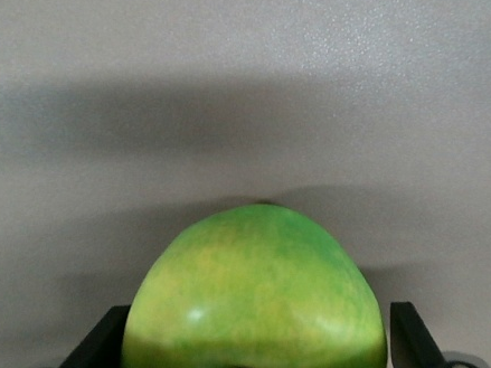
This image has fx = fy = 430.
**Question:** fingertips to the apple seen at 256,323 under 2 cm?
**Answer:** nope

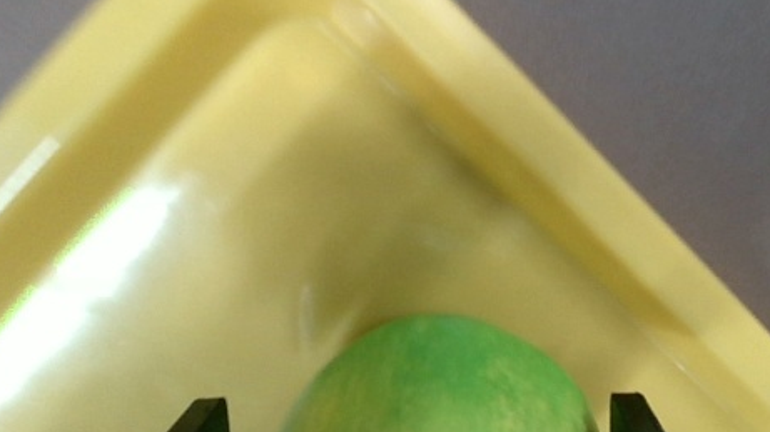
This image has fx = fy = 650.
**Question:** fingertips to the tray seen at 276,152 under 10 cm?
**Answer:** yep

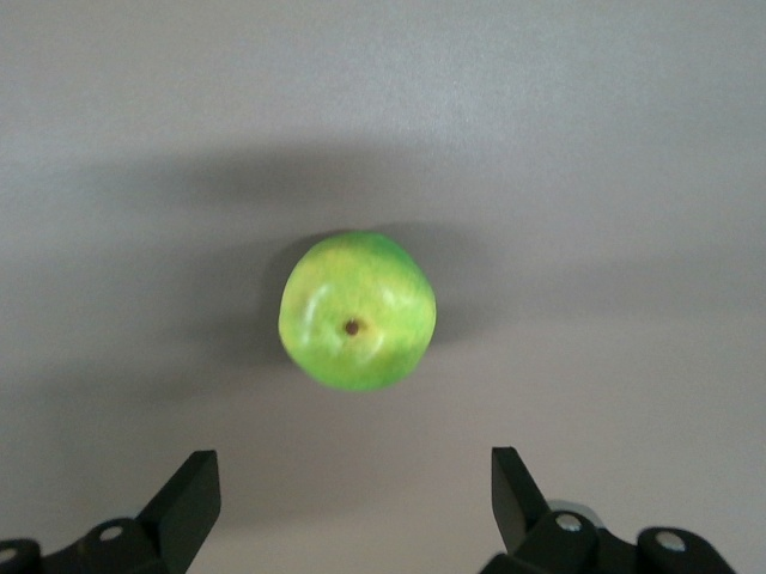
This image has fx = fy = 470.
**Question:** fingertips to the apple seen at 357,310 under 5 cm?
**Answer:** nope

